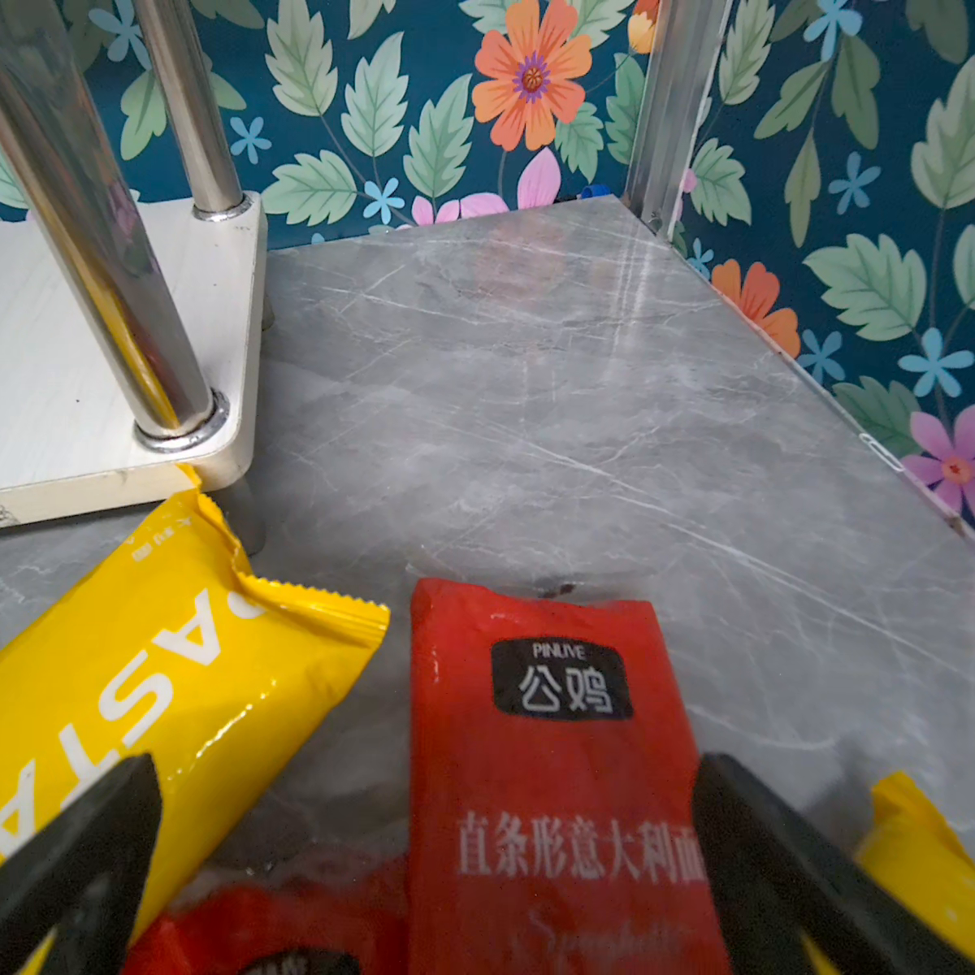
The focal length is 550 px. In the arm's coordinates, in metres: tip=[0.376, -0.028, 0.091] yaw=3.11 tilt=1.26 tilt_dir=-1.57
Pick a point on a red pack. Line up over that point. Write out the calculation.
Red pack: pixel (550, 760)
Going straight down, the gripper lands at: (434, 856)
Error right in the picture ≈ 0.030 m
Error up in the picture ≈ 0.020 m
Picture right, in the arm's axes = (cos(yaw), sin(yaw)) = (cos(3.11), sin(3.11)) = (-1.000, 0.032)
Picture up, in the arm's axes = (-sin(yaw), cos(yaw)) = (-0.032, -1.000)
Move = error right · picture right + error up · picture up = 0.030 · (-1.000, 0.032) + 0.020 · (-0.032, -1.000) = (-0.031, -0.019) m
New position = tip + move = (0.376, -0.028) + (-0.031, -0.019) = (0.345, -0.047) m
Length of the move = √((-0.031)² + (-0.019)²) = 0.036 m
Already lined up (within 0.02 m)? 0.036 ≥ 0.02, so no
